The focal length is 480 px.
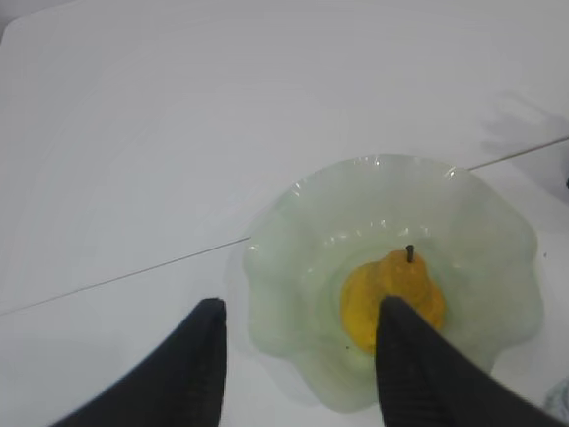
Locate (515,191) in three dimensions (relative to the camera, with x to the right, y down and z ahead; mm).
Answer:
(213, -20, 448)

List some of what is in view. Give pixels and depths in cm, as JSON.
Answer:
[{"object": "pear", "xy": [410, 279], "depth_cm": 31.9}, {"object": "plate", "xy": [301, 240], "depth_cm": 42.8}]

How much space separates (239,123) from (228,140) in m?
0.029

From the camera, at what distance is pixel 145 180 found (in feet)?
1.829

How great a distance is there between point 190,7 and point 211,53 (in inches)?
5.89

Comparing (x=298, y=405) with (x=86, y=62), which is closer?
(x=298, y=405)

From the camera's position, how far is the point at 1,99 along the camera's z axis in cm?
72.9

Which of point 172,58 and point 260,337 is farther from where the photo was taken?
point 172,58

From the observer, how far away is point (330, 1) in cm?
71.1

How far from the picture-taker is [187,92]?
64.7 centimetres

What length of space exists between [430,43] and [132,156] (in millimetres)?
393

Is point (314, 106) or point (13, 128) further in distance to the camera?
point (13, 128)

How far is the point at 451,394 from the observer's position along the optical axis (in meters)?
0.077

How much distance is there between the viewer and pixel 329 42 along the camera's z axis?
0.650 m

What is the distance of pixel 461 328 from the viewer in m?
0.367

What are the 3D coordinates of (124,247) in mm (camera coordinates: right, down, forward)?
(-164, 34, 503)

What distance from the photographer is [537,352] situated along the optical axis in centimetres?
35.8

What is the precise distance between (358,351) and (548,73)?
38.1cm
